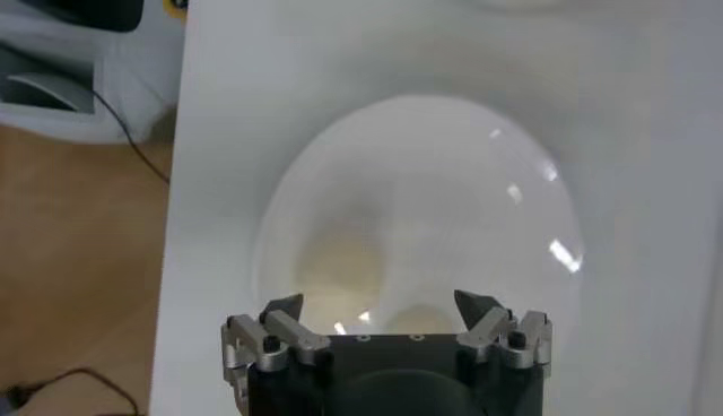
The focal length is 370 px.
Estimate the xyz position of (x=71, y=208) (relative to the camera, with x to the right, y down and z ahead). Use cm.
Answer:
(-78.2, -1.7, 98.4)

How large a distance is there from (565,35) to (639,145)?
0.474 feet

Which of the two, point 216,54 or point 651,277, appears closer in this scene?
point 216,54

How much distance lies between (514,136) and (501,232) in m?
0.093

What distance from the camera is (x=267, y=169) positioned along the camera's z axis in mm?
328

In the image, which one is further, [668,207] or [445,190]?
[668,207]

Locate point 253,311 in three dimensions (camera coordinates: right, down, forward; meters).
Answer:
(-0.099, 0.086, 0.332)

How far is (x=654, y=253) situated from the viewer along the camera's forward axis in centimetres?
41.2

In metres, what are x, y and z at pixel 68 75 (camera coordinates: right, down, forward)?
(-0.606, -0.285, 0.753)

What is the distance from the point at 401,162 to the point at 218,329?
0.728ft

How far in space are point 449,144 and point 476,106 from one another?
42mm

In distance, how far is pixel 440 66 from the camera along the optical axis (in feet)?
1.154

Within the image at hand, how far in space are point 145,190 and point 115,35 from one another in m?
0.414

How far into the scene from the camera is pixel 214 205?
0.321 m

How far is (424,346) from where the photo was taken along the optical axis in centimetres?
15.6

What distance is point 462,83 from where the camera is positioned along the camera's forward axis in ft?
1.172

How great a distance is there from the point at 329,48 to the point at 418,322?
0.268 metres

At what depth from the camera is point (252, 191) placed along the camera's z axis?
0.326 metres

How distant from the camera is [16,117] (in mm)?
741

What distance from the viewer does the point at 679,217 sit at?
0.415 metres

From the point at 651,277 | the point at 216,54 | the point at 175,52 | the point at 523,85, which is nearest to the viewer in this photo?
the point at 216,54

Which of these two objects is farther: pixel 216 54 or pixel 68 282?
pixel 68 282

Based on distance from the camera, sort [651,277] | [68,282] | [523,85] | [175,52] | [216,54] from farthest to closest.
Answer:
[68,282] > [175,52] > [651,277] > [523,85] > [216,54]
